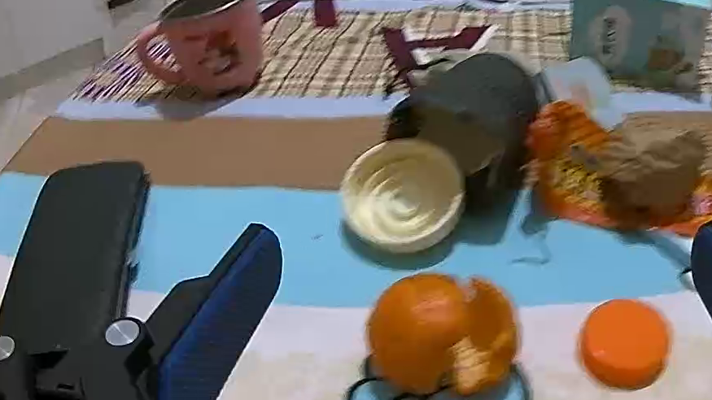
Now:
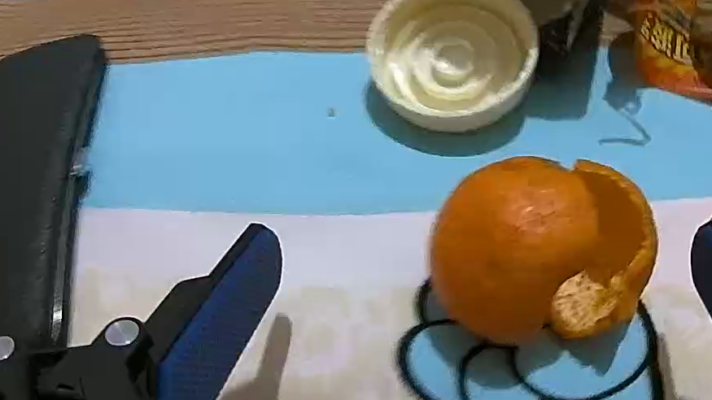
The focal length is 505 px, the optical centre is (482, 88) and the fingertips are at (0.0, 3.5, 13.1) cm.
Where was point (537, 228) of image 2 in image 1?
[425, 316]
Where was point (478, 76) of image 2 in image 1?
[421, 213]
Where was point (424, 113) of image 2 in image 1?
[381, 239]
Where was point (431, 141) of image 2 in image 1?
[387, 259]
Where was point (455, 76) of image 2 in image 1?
[404, 213]
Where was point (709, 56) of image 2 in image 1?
[612, 191]
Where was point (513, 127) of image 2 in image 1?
[446, 250]
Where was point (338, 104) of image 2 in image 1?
[321, 230]
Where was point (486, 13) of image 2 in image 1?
[428, 166]
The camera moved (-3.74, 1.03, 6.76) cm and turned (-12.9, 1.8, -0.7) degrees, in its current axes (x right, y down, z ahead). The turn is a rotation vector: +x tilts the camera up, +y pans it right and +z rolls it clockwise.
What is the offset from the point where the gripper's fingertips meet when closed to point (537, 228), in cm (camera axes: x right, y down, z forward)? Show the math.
Match in image 1: (425, 316)
Lens distortion: significant, but it mostly cancels in the depth
Corrected for the turn = (425, 316) rotated by (12.9, -1.8, 0.7) degrees = (411, 190)
Parallax in x = 411 - 537 = -126 px
Pixels from centre = 411 - 482 = -71 px
Depth = (focal length * move right - pixels from centre * move ahead) / parallax = (505 * (-3.74) - (-71) * 6.76) / (-126) = (-1888.7 - (-479.96)) / (-126) = -1408.74 / (-126) = 11.2 cm
Right of the camera = (x - centre x) * depth / focal length = (537 - 482) * 11.2 / 505 = 1.2 cm
Down from the camera = (y - centre y) * depth / focal length = (228 - 88) * 11.2 / 505 = 3.1 cm
Offset = (right, down, depth) - fingertips = (1.2, 3.1, 11.2) - (0.0, 3.5, 13.1) = (1.2, -0.4, -1.9) cm
Between the fingers? yes
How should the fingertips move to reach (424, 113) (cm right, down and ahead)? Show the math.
Match in image 1: (381, 239)
Lens distortion: too large to triangulate
Estimated depth ≈ 16.6 cm
Right of the camera = (x - centre x) * depth / focal length = (424 - 482) * 16.6 / 505 = -1.9 cm
Down from the camera = (y - centre y) * depth / focal length = (113 - 88) * 16.6 / 505 = 0.8 cm
Offset = (right, down, depth) - fingertips = (-1.9, 0.8, 16.6) - (0.0, 3.5, 13.1) = (-1.9, -2.7, 3.5) cm
Between the fingers? no
